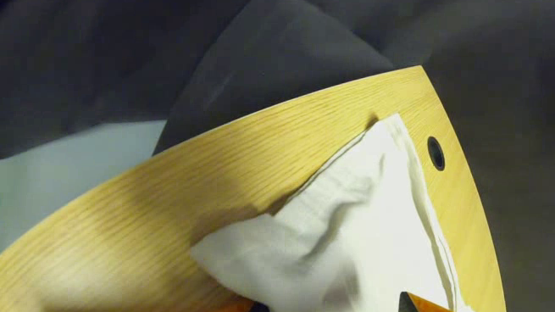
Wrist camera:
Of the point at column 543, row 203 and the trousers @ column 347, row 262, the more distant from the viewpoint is the point at column 543, row 203.
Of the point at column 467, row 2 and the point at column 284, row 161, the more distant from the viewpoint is the point at column 467, row 2.
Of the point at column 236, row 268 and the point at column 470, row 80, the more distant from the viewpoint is the point at column 470, row 80.
